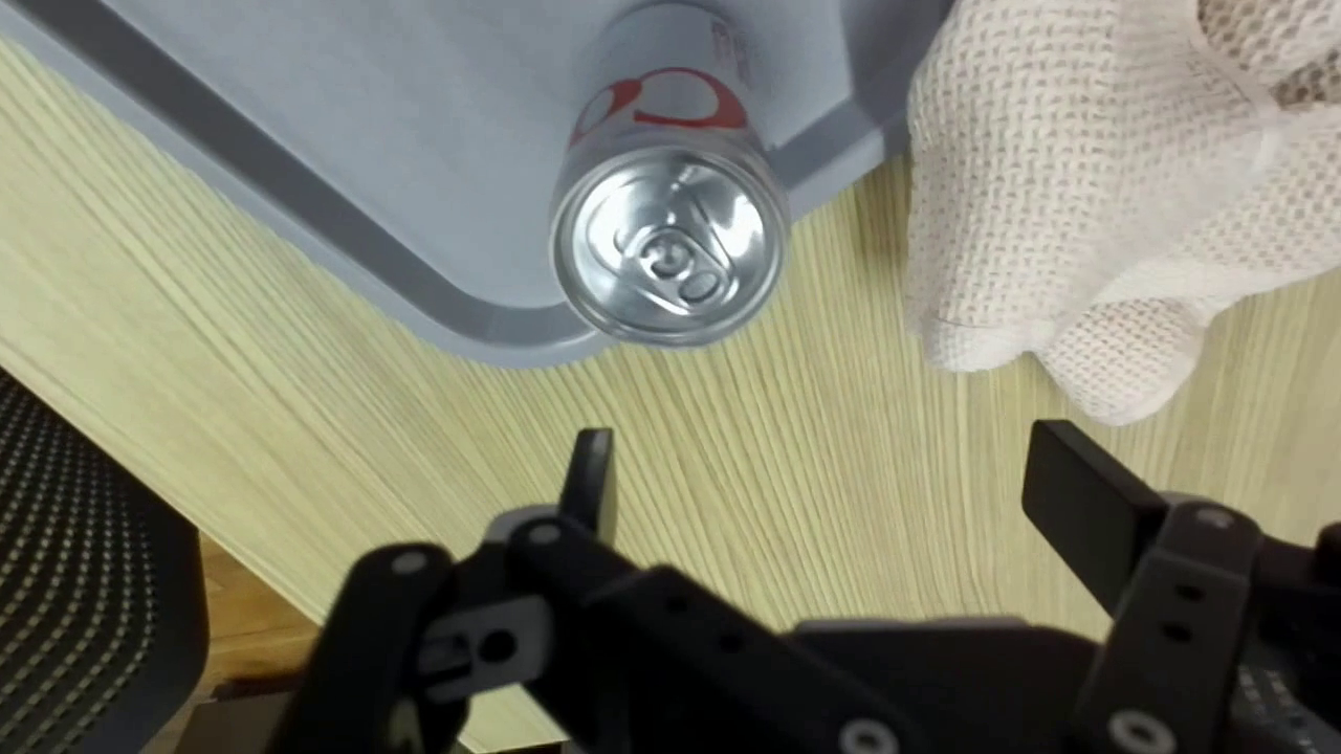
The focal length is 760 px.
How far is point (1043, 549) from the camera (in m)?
0.434
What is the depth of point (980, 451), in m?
0.379
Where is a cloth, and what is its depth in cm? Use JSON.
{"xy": [1124, 122], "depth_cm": 19.4}
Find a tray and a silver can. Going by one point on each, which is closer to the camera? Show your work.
Tray: at (370, 116), depth: about 25.9 cm
Silver can: at (673, 223), depth: about 16.8 cm
Comparison: 16.8 < 25.9
Closer: silver can
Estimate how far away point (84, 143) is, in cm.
26.8
